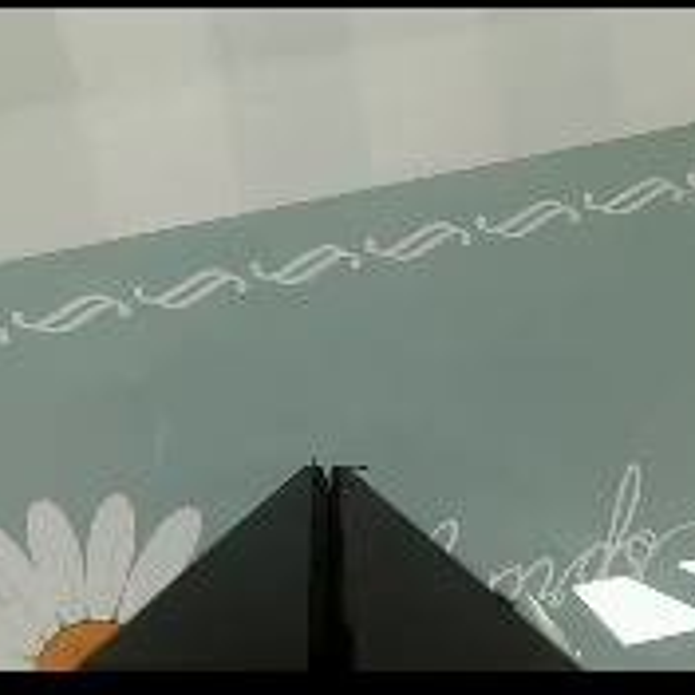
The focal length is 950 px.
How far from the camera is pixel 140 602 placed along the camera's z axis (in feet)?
0.970

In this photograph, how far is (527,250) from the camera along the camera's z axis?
0.295 meters

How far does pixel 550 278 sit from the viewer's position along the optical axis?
298 mm

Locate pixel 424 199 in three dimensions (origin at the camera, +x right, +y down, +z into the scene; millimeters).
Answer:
(23, -45, 286)

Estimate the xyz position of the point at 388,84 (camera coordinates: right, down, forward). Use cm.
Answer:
(1.2, -7.7, 27.8)

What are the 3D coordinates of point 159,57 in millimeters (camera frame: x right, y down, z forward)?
(-52, -81, 265)

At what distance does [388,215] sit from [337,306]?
0.031m

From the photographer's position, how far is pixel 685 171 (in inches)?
11.78

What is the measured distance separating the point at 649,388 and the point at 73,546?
19.0 cm

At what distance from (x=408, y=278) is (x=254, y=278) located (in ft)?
0.154

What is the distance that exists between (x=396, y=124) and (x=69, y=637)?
0.613ft

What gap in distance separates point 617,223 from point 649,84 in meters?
0.043

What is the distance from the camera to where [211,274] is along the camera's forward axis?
279 millimetres

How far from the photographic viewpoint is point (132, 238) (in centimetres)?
27.3

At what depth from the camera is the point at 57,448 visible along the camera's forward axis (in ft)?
0.923

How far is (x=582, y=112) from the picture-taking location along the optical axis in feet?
0.951

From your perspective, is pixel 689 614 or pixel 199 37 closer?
pixel 199 37

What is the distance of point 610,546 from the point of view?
1.053 feet

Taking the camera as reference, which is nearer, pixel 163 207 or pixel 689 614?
pixel 163 207

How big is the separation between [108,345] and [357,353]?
74 millimetres
